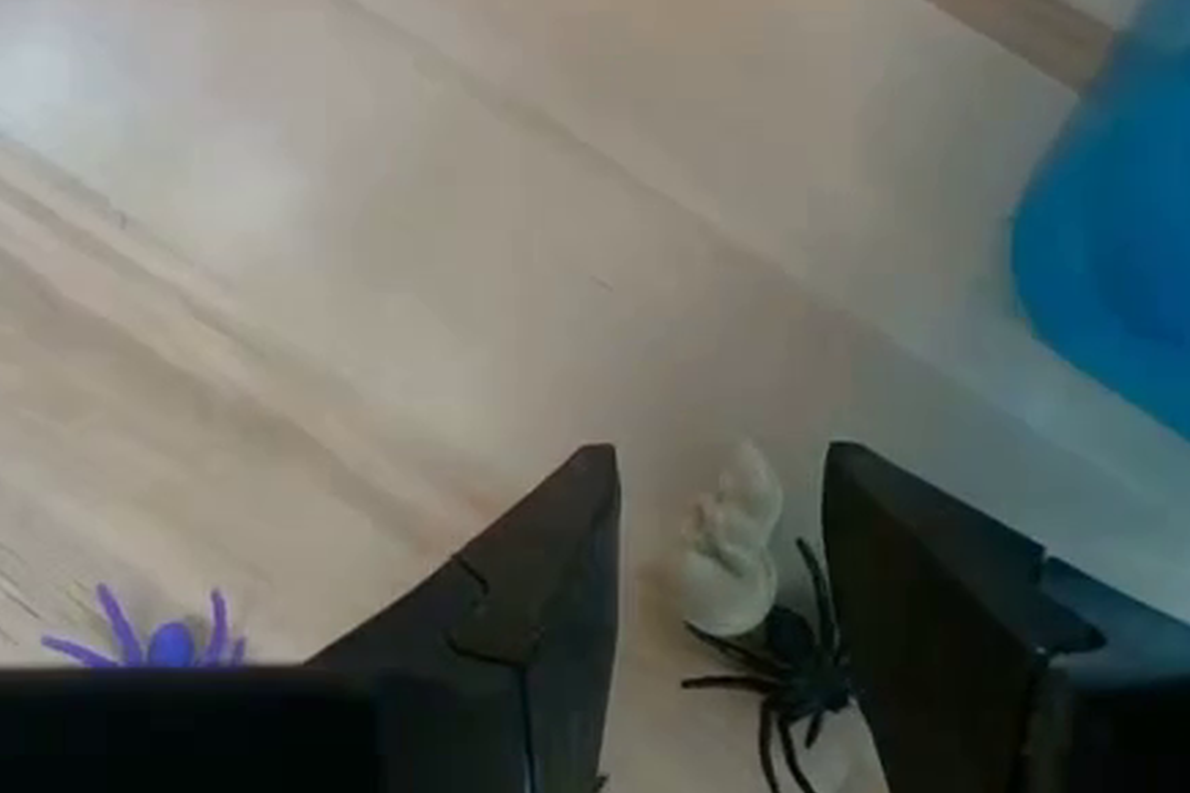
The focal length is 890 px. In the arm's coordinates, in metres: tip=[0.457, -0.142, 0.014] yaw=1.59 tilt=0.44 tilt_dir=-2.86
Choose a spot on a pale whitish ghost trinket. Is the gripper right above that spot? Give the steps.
Pale whitish ghost trinket: pixel (726, 553)
Where the gripper would land: (738, 464)
Offset right in the picture ~ -0.002 m
Offset up in the picture ~ -0.012 m
Picture right, in the arm's axes = (cos(yaw), sin(yaw)) = (cos(1.59), sin(1.59)) = (-0.019, 1.000)
Picture up, in the arm's axes = (-sin(yaw), cos(yaw)) = (-1.000, -0.019)
Move = offset right * picture right + offset up * picture up = -0.002 * (-0.019, 1.000) + (-0.012) * (-1.000, -0.019) = (0.012, -0.002) m
Target = tip + move = (0.457, -0.142) + (0.012, -0.002) = (0.469, -0.144) m
Length of the move = sqrt(0.012**2 + (-0.002)**2) = 0.012 m
Lined up (within 0.02 m)? 0.012 < 0.02, so yes
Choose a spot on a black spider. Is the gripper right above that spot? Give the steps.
Black spider: pixel (789, 654)
Where the gripper would land: (738, 464)
Offset right in the picture ~ 0.006 m
Offset up in the picture ~ -0.027 m
Picture right, in the arm's axes = (cos(yaw), sin(yaw)) = (cos(1.59), sin(1.59)) = (-0.019, 1.000)
Picture up, in the arm's axes = (-sin(yaw), cos(yaw)) = (-1.000, -0.019)
Move = offset right * picture right + offset up * picture up = 0.006 * (-0.019, 1.000) + (-0.027) * (-1.000, -0.019) = (0.027, 0.007) m
Target = tip + move = (0.457, -0.142) + (0.027, 0.007) = (0.484, -0.135) m
Length of the move = sqrt(0.027**2 + 0.007**2) = 0.028 m
Lined up (within 0.02 m)? 0.028 >= 0.02, so no
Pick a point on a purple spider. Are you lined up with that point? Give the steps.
Purple spider: pixel (162, 641)
Where the gripper would land: (738, 464)
Offset right in the picture ~ -0.087 m
Offset up in the picture ~ -0.026 m
Picture right, in the arm's axes = (cos(yaw), sin(yaw)) = (cos(1.59), sin(1.59)) = (-0.019, 1.000)
Picture up, in the arm's axes = (-sin(yaw), cos(yaw)) = (-1.000, -0.019)
Move = offset right * picture right + offset up * picture up = -0.087 * (-0.019, 1.000) + (-0.026) * (-1.000, -0.019) = (0.028, -0.087) m
Target = tip + move = (0.457, -0.142) + (0.028, -0.087) = (0.485, -0.229) m
Length of the move = sqrt(0.028**2 + (-0.087)**2) = 0.091 m
Lined up (within 0.02 m)? 0.091 >= 0.02, so no
